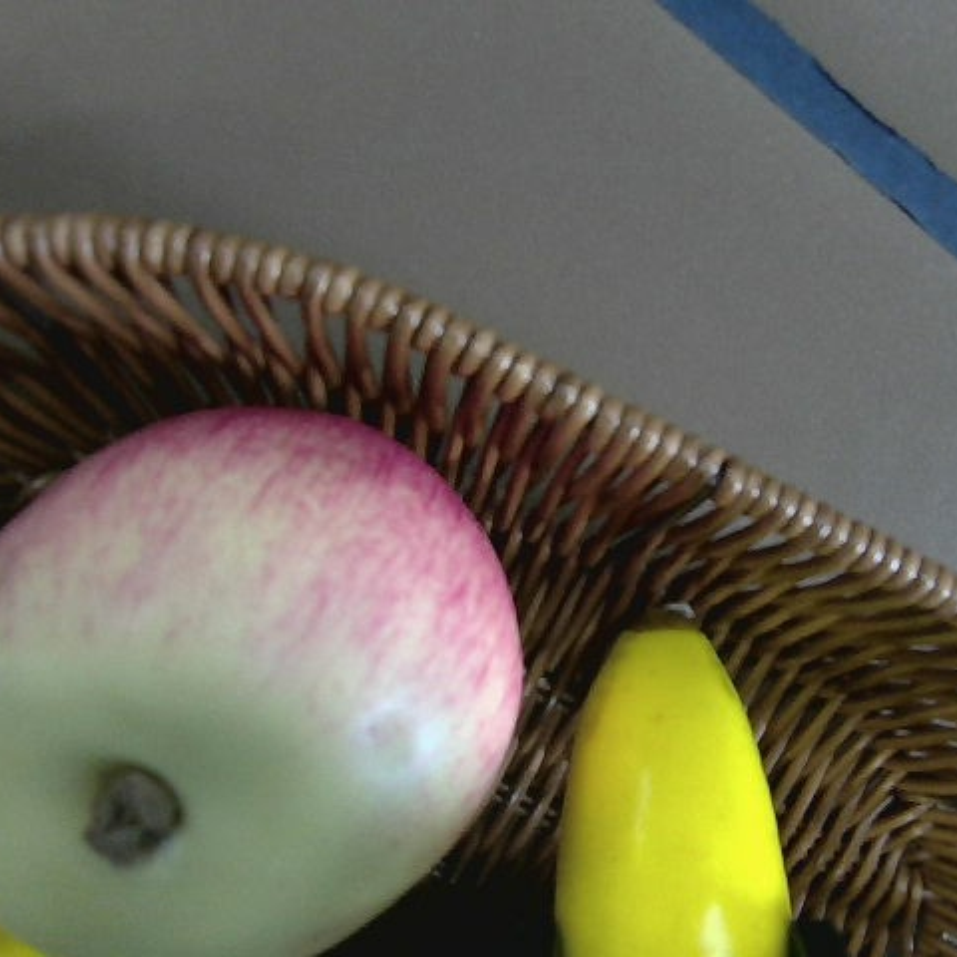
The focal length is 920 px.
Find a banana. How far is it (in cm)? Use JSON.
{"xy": [670, 858], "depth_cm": 12.5}
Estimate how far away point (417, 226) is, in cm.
16.6
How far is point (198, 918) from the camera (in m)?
0.113
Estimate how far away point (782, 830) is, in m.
0.193
